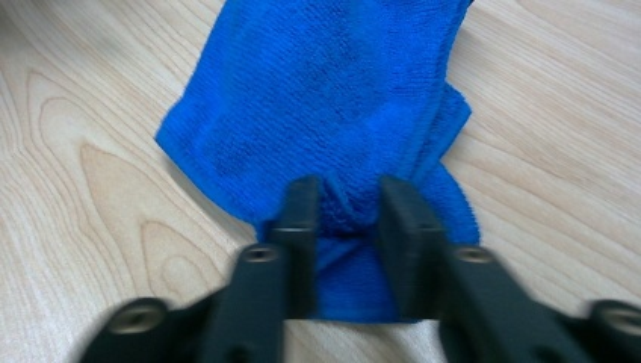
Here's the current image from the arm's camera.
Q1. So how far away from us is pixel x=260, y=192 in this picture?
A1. Around 4.1 in.

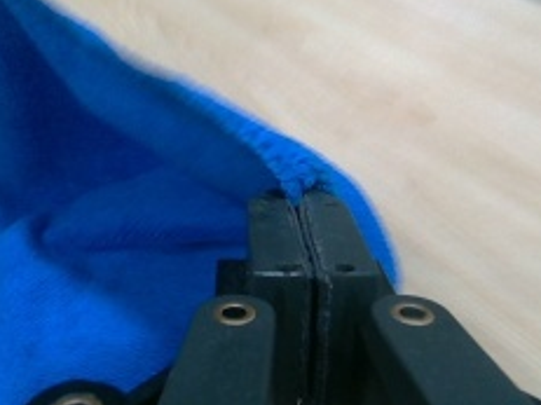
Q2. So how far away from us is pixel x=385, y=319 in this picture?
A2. Around 2.7 in.

